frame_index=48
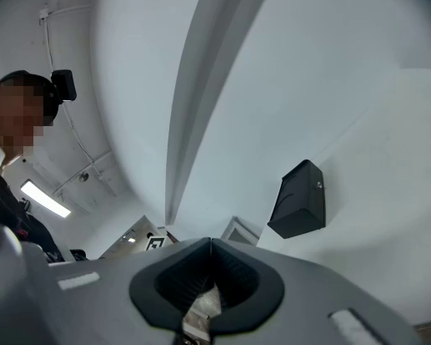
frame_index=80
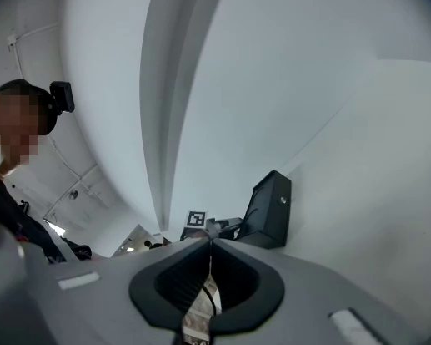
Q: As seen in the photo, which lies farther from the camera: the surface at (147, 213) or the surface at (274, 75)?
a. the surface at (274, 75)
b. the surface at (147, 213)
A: b.
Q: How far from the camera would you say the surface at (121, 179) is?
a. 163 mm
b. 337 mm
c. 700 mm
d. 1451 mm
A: d.
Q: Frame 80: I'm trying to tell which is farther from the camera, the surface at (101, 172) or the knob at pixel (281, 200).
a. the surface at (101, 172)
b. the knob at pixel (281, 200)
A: a.
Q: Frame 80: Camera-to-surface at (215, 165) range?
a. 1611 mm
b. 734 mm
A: b.
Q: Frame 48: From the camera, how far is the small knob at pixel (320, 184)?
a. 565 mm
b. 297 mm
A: b.
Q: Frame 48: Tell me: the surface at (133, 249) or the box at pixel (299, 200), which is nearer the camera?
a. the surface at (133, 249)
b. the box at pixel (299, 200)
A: b.
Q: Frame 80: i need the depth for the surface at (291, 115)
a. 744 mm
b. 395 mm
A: b.
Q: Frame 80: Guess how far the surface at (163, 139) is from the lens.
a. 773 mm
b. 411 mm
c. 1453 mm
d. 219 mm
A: a.
